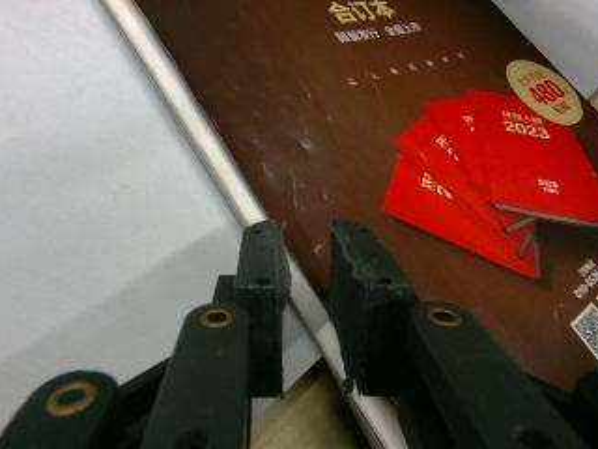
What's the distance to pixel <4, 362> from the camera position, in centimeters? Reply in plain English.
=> Pixel <4, 362> is at a depth of 8.4cm.
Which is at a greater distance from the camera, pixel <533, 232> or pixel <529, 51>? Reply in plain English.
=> Seen from the camera, of pixel <533, 232> and pixel <529, 51> the further one is pixel <529, 51>.
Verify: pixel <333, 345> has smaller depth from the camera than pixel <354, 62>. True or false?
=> true
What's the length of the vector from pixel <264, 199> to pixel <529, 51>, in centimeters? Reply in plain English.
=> The estimated distance from pixel <529, 51> to pixel <264, 199> is 20.0cm.
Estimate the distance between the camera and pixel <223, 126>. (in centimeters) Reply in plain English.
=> The camera depth at pixel <223, 126> is 12.0cm.
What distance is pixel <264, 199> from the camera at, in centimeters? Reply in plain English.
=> The range from the camera to pixel <264, 199> is 11.1cm.
